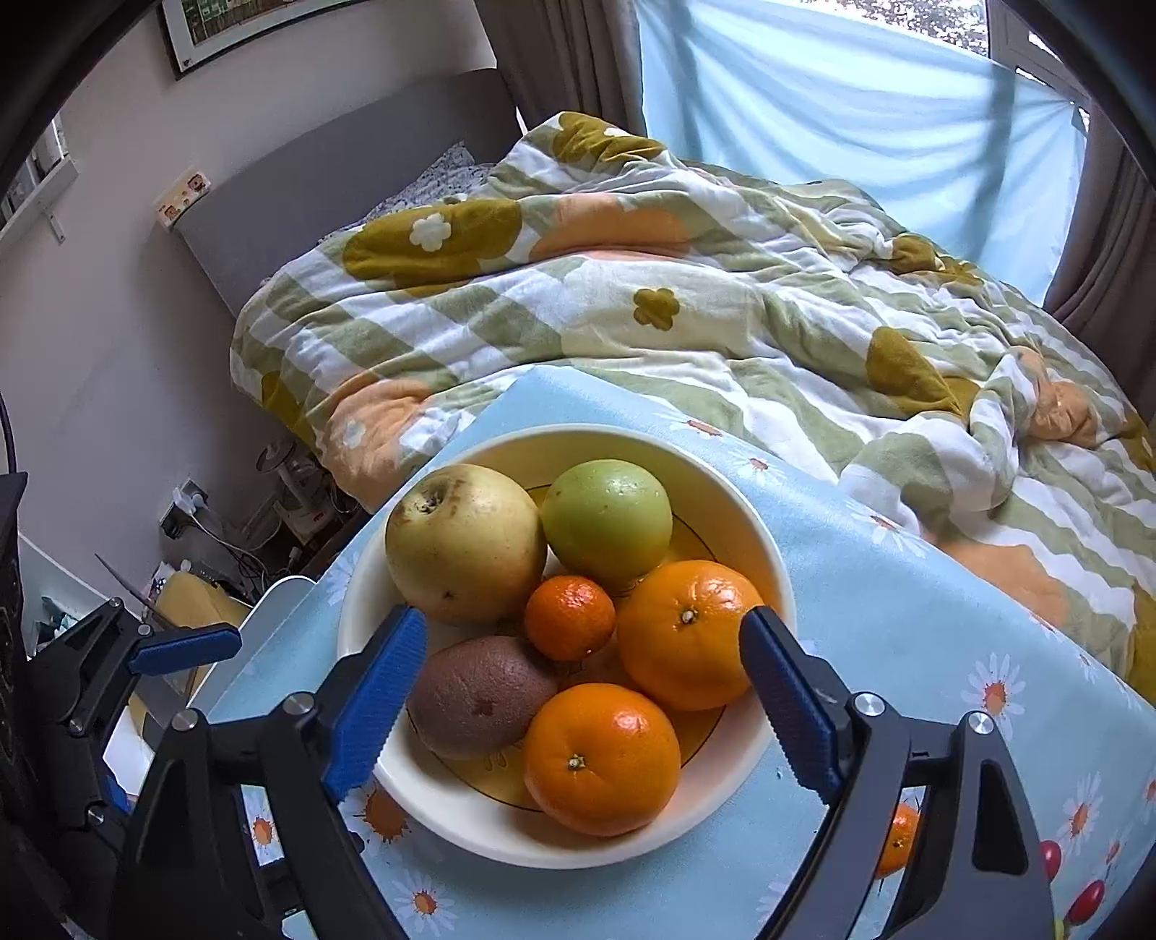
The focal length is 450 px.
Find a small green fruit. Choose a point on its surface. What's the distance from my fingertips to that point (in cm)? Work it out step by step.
Where the fingertips would meet: pixel (582, 617), depth ≈ 12.9 cm
Small green fruit: pixel (607, 520), depth ≈ 17.2 cm
Ahead = object depth − fingertip depth = 17.2 − 12.9 = 4.3 cm
Right of the fingertips ≈ 1.0 cm
Down from the fingertips ≈ -2.7 cm
Total distance = √(ahead² + right² + down²) = √(4.3² + 1.0² + (-2.7)²) = 5.2 cm
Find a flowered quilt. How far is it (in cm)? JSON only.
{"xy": [808, 327], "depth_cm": 50.5}
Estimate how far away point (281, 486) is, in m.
1.07
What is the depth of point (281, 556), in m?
1.11
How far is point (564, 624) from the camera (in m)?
0.16
